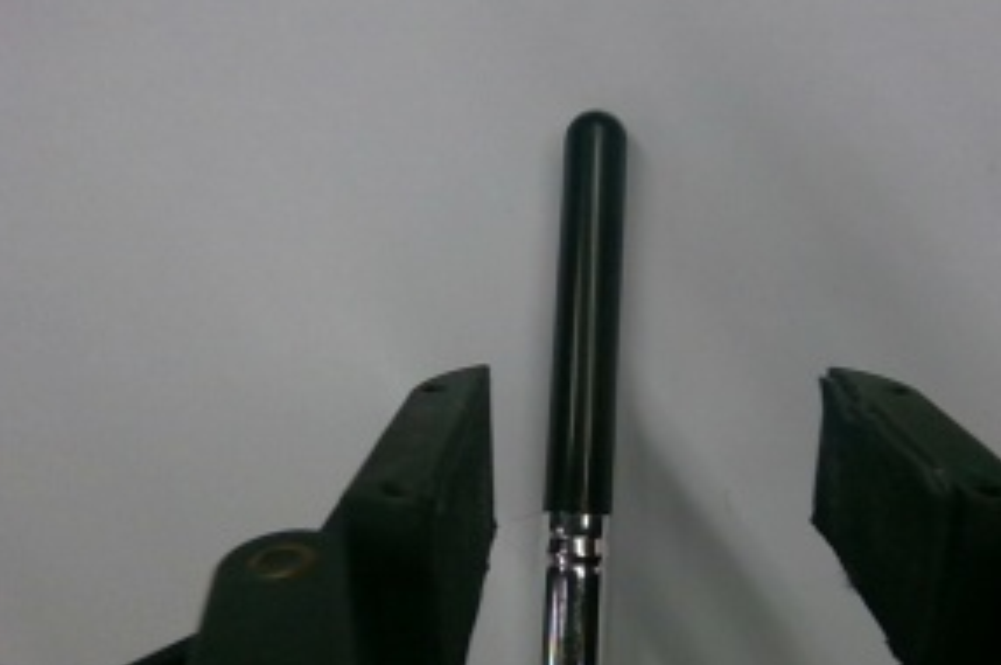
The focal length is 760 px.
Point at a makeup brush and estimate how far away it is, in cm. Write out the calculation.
Position in the image: (582, 337)
Edge pixels: (546, 455), (609, 458)
Size in the image = sqrt((609 - 546)^2 + (458 - 455)^2) = 63 px
Actual size ≈ 1.1 cm
Depth = focal length * actual size / size in the image = 760 * 1.1 / 63 = 13.3 cm
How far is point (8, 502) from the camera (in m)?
0.140
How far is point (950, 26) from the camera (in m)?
0.151
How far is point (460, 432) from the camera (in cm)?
8.4
